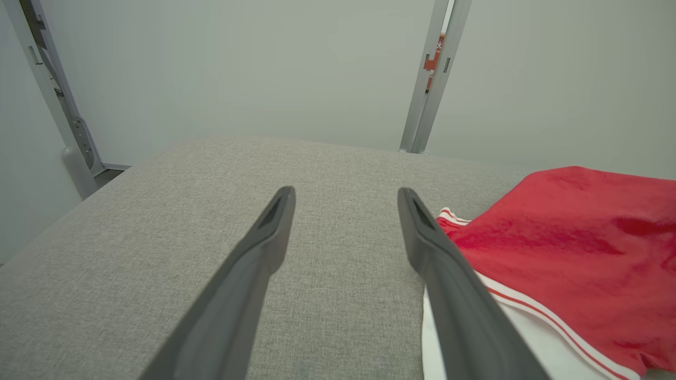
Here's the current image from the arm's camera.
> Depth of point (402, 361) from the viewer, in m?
Approximately 0.169 m.
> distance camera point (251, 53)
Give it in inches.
Looks like 25.2 in.
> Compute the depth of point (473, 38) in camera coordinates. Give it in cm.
Close to 60.3 cm.
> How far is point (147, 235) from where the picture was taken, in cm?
It's 23.7 cm away.
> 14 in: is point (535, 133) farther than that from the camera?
Yes.
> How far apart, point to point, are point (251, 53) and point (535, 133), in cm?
Approximately 81.0 cm.
